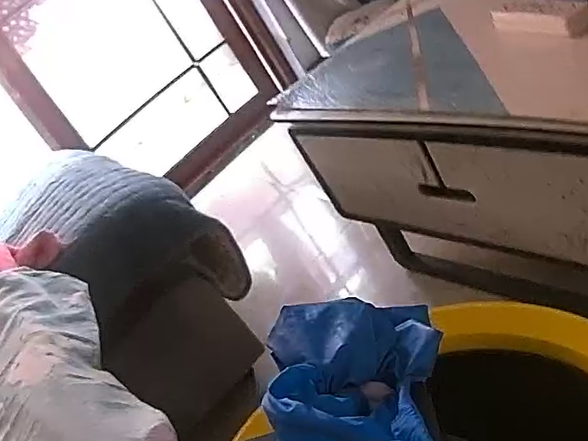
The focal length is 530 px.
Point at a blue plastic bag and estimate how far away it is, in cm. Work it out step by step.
Position in the image: (331, 350)
Edge pixels: (263, 407), (420, 414)
Apparent span = √((420 - 263)² + (414 - 407)²) = 157 px
Actual span ≈ 3.0 cm
Distance = focal length · actual span / apparent span = 530 · 3.0 / 157 = 10.1 cm
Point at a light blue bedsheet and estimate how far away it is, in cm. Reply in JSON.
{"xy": [40, 435], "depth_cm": 31.4}
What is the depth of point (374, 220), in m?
1.012
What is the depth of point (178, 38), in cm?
183.2
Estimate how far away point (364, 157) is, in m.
0.844
